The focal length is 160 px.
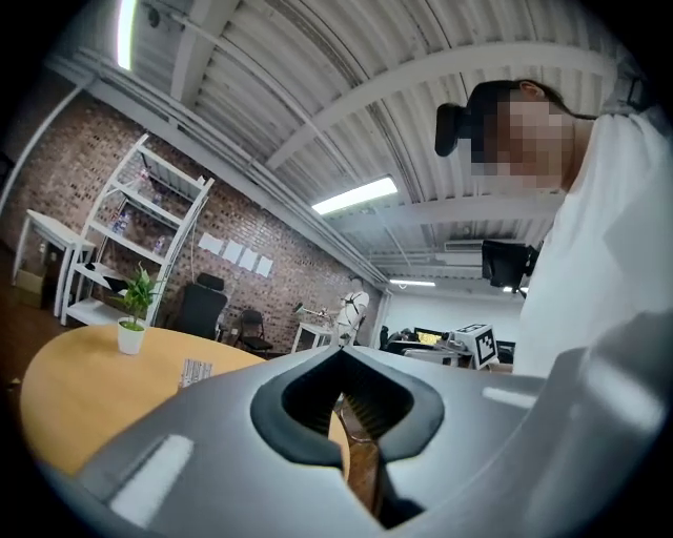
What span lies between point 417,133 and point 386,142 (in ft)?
1.271

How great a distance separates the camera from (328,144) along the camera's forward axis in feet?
4.880

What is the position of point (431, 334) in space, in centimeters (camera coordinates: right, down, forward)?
(255.9, 182.8, 377.4)

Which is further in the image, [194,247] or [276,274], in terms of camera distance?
[276,274]

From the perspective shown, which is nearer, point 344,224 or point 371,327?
point 344,224

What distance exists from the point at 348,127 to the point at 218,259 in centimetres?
250.7

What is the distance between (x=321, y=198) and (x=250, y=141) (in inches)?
61.97

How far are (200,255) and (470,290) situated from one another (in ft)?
19.022

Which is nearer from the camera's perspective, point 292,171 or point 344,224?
point 292,171

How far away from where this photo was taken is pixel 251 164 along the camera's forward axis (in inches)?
74.91

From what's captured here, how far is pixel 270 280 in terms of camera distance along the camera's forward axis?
2673 millimetres

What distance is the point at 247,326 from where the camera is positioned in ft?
7.623

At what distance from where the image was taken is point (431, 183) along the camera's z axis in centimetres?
191.6

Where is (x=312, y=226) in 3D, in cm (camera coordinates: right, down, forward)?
(-50.2, -83.8, 310.6)

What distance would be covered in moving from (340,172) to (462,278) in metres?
4.068

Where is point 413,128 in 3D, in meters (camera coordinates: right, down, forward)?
(0.848, -1.561, 1.329)

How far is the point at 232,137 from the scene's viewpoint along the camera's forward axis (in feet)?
6.049

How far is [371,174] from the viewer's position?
2.125 meters

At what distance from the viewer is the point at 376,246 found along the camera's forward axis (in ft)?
12.889

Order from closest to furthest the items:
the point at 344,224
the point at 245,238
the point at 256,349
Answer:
1. the point at 256,349
2. the point at 245,238
3. the point at 344,224

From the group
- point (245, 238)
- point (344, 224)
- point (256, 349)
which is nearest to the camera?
point (256, 349)

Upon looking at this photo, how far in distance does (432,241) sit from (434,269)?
109.3cm

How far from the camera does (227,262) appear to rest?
2131 millimetres
